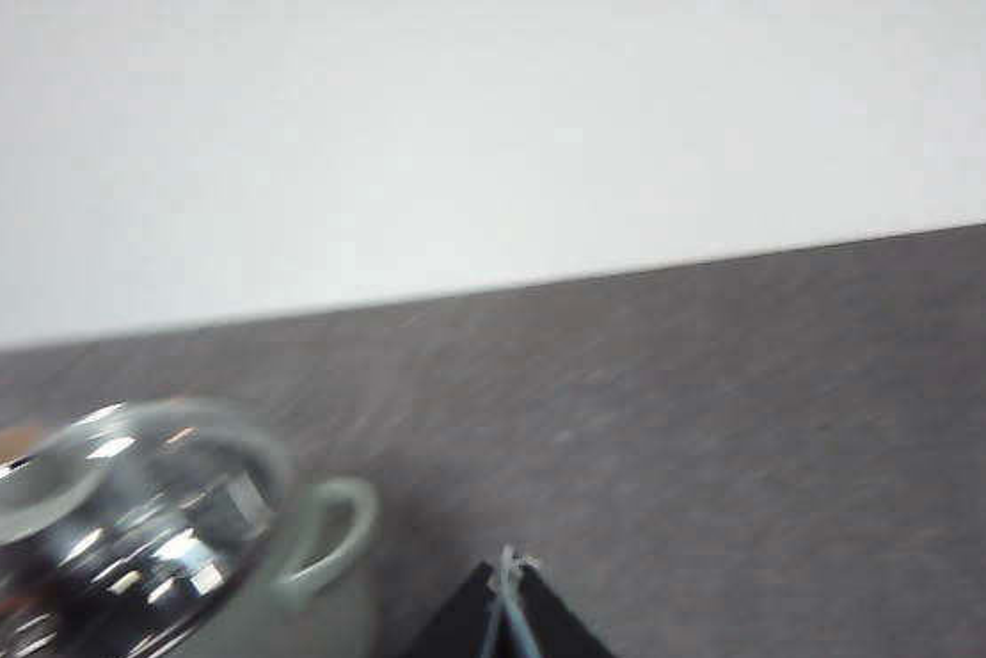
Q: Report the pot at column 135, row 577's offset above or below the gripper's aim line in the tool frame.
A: down 18.7 cm
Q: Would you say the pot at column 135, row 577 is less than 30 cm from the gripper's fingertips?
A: no
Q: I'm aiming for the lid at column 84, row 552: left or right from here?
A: left
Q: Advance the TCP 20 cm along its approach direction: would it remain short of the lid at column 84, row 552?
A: yes
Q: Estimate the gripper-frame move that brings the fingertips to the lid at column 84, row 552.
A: left 24.7 cm, down 16.5 cm and forward 30.3 cm
